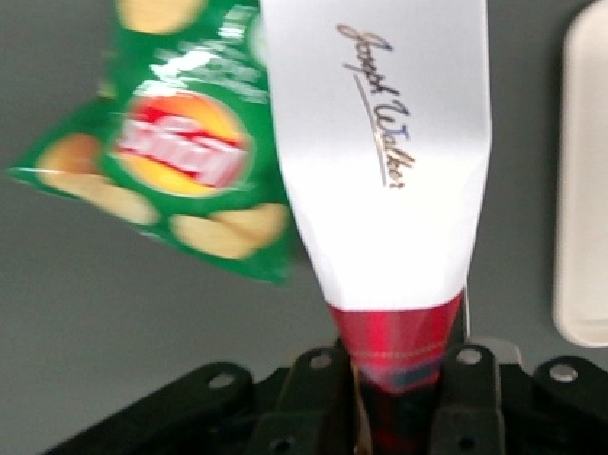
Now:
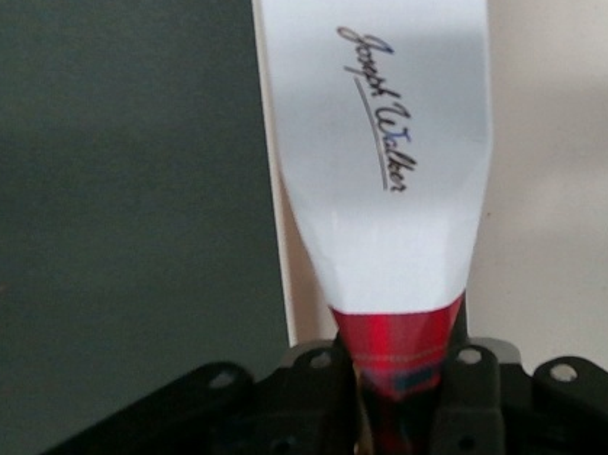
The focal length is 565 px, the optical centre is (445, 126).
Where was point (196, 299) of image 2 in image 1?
[520, 205]
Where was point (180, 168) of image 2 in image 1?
[523, 137]
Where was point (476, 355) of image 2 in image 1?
on the gripper
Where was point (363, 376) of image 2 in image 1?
on the gripper
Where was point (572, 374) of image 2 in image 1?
on the gripper
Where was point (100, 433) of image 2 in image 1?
on the gripper
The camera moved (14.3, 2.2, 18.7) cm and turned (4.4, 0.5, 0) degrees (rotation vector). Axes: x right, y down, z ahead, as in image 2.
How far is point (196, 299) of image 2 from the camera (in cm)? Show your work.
Match in image 1: (520, 205)
Lens distortion: small
Without the rotation = (520, 205) rotated by (-4.4, -0.5, 0) degrees = (516, 250)
Disparity in x = 516 − 196 = 320 px
Pixels from centre = 516 − 445 = 71 px
Depth = (focal length × move right − pixels from centre × move ahead) / disparity = (565 × 14.3 − 71 × 18.7) / 320 = (8079.5 − 1327.7) / 320 = 6751.8 / 320 = 21.1 cm
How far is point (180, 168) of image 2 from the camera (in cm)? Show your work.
Match in image 1: (523, 137)
Lens distortion: small
Without the rotation = (523, 137) rotated by (-4.4, -0.5, 0) degrees = (518, 181)
Disparity in x = 518 − 180 = 338 px
Pixels from centre = 518 − 445 = 73 px
Depth = (focal length × move right − pixels from centre × move ahead) / disparity = (565 × 14.3 − 73 × 18.7) / 338 = (8079.5 − 1365.1) / 338 = 6714.4 / 338 = 19.9 cm
